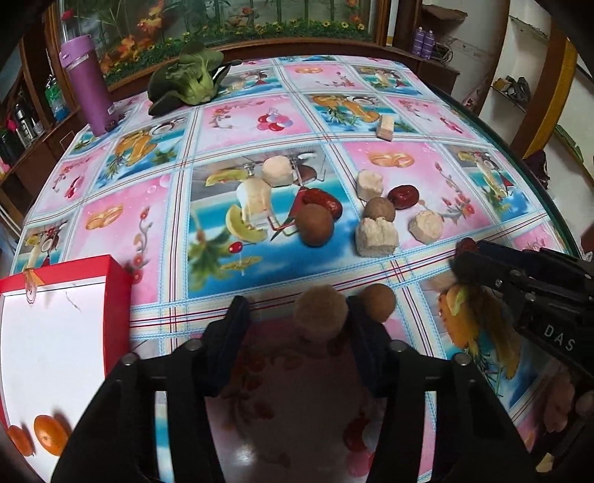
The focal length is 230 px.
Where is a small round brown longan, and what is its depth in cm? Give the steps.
Pixel: (314, 222)
Edge pixels: (314, 204), (314, 246)
Apparent size = 246 − 204 = 42 px
True size ≈ 2.5 cm
Depth = focal length × true size ÷ apparent size = 230 × 2.5 ÷ 42 = 13.7 cm
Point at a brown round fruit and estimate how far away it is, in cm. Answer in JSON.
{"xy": [378, 207], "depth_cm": 14.0}
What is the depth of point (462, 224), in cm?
15.7
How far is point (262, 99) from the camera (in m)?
0.270
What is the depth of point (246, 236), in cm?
14.9
